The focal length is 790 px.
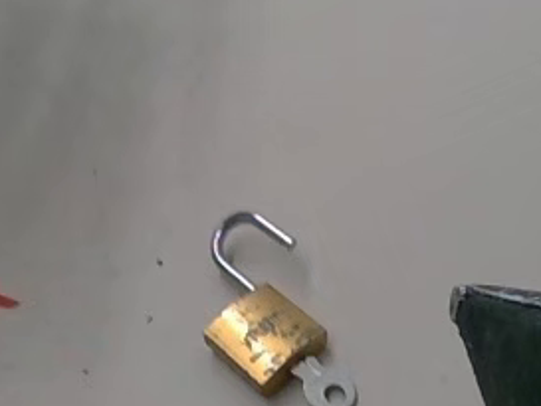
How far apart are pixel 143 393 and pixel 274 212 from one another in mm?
66

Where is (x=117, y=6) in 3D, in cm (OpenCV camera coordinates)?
(-5.9, -7.5, 30.1)

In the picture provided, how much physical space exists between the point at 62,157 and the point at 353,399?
12.5 centimetres

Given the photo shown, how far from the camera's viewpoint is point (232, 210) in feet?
0.76

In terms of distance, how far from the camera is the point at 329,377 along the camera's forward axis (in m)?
0.19

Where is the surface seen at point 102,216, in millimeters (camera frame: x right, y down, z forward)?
(-51, 4, 234)

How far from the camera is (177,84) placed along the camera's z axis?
0.27 meters

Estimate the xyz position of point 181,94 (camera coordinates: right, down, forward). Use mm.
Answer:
(-30, -37, 267)

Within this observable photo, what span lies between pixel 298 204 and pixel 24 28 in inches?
5.54

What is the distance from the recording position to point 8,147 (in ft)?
0.84

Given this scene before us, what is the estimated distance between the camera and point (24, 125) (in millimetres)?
263

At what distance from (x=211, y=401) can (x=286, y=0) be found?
0.16 metres

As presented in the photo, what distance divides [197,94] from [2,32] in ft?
0.29

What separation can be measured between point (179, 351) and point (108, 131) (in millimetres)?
90

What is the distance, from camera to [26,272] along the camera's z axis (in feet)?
0.73

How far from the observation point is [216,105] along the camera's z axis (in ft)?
0.86

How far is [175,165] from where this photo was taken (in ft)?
0.80

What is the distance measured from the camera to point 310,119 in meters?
0.25
